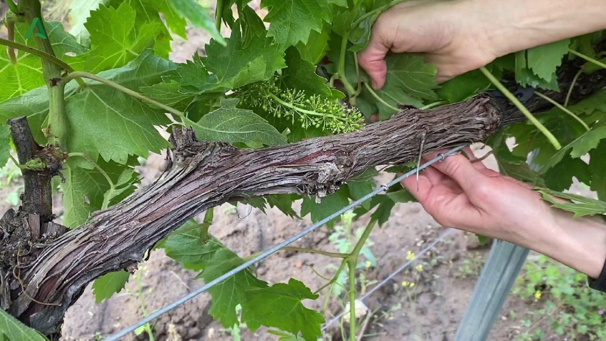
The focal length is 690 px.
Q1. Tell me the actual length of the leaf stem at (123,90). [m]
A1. 0.108 meters

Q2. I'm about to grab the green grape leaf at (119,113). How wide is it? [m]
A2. 0.117 meters

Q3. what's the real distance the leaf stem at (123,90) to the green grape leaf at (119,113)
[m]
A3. 0.055 meters

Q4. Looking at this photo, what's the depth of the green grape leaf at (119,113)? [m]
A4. 0.661 meters

